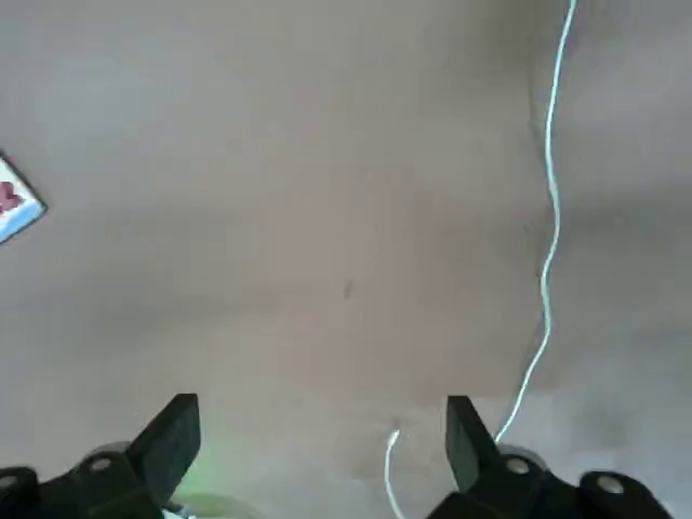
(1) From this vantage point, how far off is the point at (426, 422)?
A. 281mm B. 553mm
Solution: B
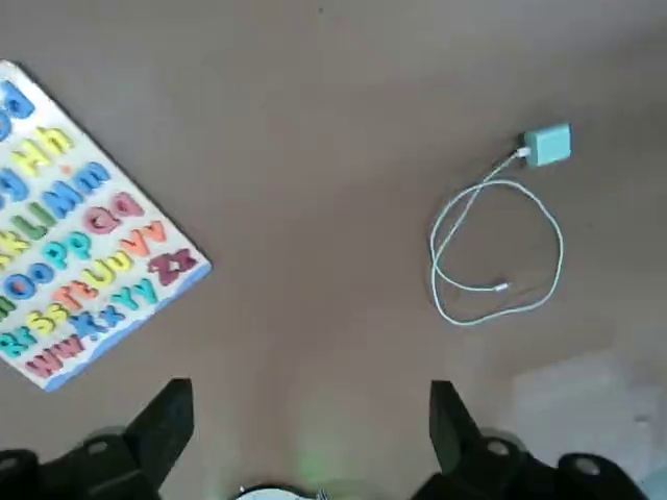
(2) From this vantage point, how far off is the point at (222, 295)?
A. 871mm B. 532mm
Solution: B
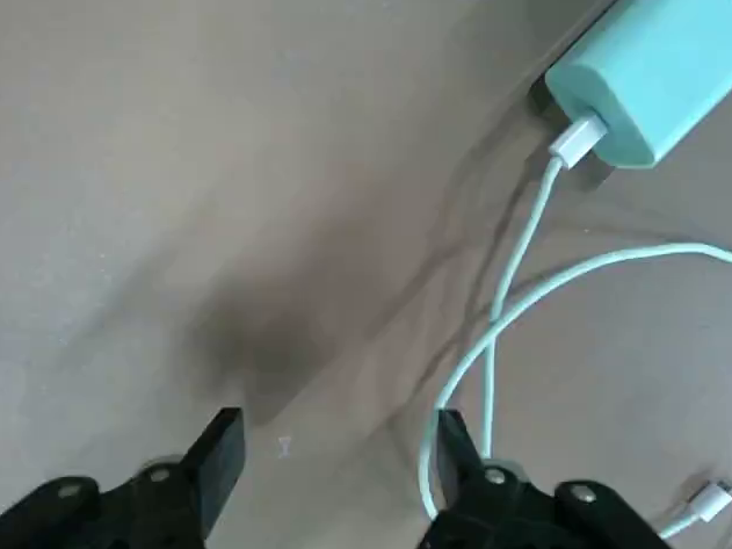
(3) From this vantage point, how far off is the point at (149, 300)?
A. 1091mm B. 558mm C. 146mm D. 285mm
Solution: C
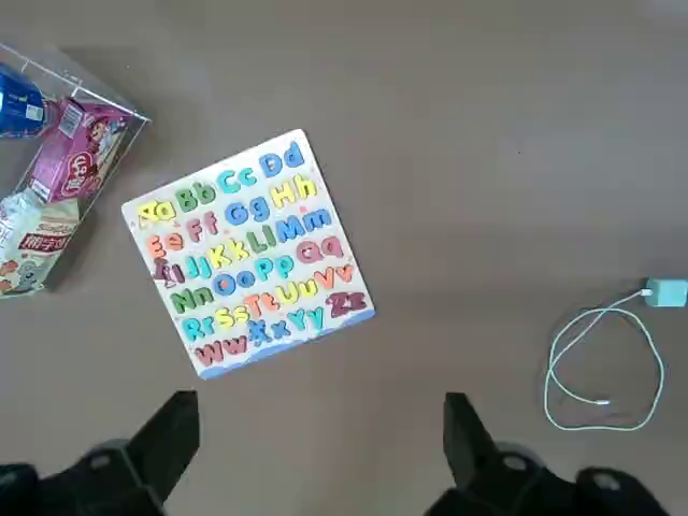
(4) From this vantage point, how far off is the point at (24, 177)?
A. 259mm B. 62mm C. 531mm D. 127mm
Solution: C
